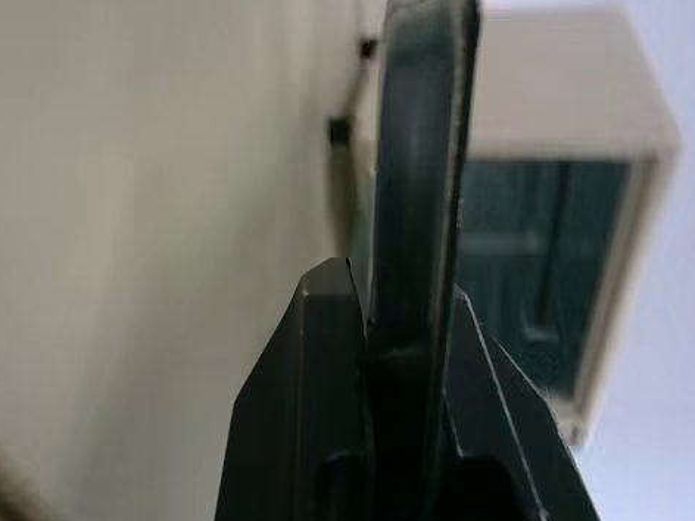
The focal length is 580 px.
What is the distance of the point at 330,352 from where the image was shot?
0.068 metres

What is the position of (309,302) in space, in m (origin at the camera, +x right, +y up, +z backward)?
(-0.005, -0.005, -0.075)

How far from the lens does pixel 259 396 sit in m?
0.065

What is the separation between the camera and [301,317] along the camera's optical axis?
73 mm

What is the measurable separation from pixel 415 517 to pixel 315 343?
0.070ft

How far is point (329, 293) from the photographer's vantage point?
0.251ft

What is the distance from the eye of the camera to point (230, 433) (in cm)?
6.3

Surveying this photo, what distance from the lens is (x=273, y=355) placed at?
0.070 m

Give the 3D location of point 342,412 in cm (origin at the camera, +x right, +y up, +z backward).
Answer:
(-0.1, -1.6, -6.1)

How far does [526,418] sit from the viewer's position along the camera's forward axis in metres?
0.065

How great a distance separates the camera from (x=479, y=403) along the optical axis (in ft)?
0.209

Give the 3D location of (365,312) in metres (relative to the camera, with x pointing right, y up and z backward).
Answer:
(0.002, -0.006, -0.072)

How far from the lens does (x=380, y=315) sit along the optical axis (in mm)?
62
